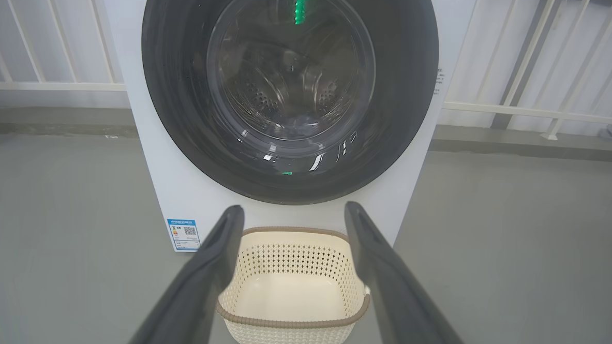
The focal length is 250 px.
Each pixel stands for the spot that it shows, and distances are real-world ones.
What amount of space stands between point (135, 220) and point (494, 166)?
1529 mm

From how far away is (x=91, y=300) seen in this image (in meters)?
0.527

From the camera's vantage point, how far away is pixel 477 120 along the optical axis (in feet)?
4.799

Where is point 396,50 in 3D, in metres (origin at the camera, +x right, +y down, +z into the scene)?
(0.142, -0.191, 0.393)

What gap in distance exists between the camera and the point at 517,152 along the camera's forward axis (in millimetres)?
1361

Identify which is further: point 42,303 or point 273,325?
point 42,303

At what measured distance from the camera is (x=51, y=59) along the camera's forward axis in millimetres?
1024

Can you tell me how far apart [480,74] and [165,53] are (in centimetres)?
147.2

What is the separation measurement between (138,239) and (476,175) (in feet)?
4.359

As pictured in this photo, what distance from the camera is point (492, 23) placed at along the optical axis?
45.29 inches

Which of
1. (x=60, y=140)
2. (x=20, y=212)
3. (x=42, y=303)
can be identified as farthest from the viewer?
(x=60, y=140)

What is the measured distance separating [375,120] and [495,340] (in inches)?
20.29

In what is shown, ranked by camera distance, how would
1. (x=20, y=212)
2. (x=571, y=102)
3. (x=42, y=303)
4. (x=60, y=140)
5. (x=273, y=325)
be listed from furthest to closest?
(x=571, y=102) > (x=60, y=140) > (x=20, y=212) > (x=42, y=303) > (x=273, y=325)

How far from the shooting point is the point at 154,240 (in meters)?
0.676

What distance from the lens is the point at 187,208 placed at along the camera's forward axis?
56.5cm

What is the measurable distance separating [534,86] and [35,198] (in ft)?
7.234

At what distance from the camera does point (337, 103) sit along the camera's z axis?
0.489 m

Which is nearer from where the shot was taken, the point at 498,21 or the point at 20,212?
the point at 20,212

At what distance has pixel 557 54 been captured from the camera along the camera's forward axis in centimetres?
117.1

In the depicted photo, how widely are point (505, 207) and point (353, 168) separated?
812mm

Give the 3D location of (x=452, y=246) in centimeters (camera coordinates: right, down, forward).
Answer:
(42.6, 21.8, 74.2)

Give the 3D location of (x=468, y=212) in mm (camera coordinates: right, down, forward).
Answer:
(579, 144, 903)
